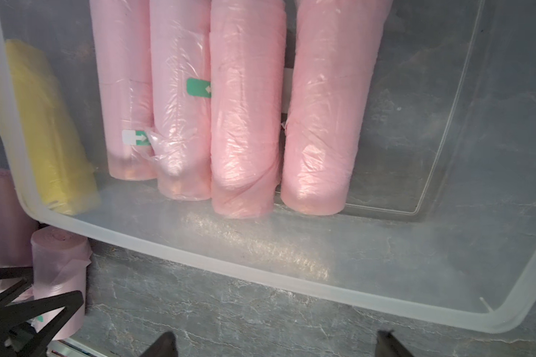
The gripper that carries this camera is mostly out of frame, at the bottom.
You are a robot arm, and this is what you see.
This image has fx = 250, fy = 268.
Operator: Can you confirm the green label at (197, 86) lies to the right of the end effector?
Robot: no
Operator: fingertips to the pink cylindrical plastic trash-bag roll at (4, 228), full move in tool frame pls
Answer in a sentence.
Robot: Go 27.9 cm to the left, 4.2 cm down and 15.3 cm forward.
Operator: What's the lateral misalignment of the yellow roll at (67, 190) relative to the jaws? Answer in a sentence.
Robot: I'd say 18.4 cm to the left.
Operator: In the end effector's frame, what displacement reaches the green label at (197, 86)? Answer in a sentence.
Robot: The hand-frame displacement from the fingertips to the green label at (197, 86) is 5.2 cm to the left, 8.2 cm up and 11.7 cm forward.
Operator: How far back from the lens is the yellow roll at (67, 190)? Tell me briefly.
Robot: Somewhere near 21.8 cm.
